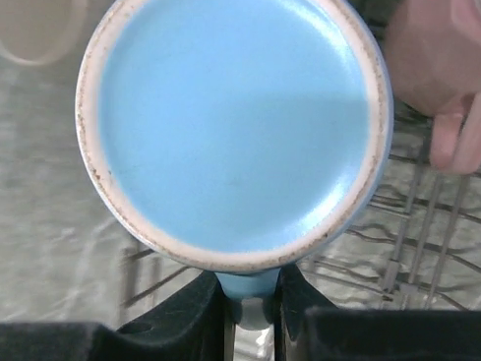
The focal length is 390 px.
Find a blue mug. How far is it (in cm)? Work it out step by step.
Pixel: (233, 95)
Endpoints: (122, 223), (345, 1)
Size in pixels = sqrt((345 - 122)^2 + (223 - 1)^2) = 315 px
True size ≈ 6.0 cm
Depth = focal length * true size / size in pixels = 390 * 6.0 / 315 = 7.4 cm
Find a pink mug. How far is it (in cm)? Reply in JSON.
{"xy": [474, 41], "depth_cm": 14.7}
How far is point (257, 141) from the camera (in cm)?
7.3
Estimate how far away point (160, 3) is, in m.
0.072
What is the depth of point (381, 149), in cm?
7.2
